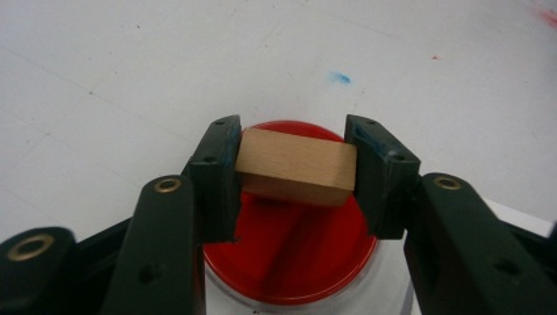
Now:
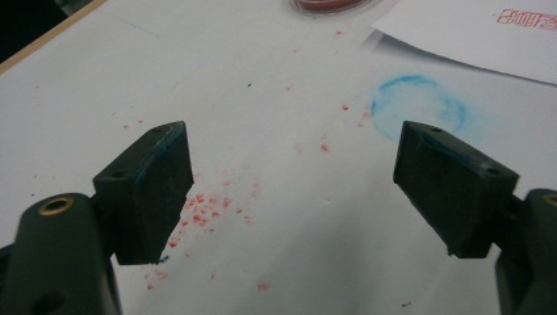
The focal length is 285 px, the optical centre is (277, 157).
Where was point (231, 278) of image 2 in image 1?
out of view
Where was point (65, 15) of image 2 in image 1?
out of view
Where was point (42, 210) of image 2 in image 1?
on the gripper
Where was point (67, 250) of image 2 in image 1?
on the gripper
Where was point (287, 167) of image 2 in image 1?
out of view
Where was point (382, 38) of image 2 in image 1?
out of view
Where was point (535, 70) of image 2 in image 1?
out of view
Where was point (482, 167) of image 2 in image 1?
on the gripper
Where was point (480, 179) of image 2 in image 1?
on the gripper
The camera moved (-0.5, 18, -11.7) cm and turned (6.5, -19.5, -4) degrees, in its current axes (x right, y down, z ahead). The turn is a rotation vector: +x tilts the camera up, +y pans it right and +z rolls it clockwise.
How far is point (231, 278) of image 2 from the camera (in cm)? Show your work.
Same point in image 1: out of view, so can't triangulate
Depth ≈ 12.6 cm
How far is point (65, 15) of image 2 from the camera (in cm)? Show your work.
Same point in image 1: out of view, so can't triangulate
Depth ≈ 132.2 cm
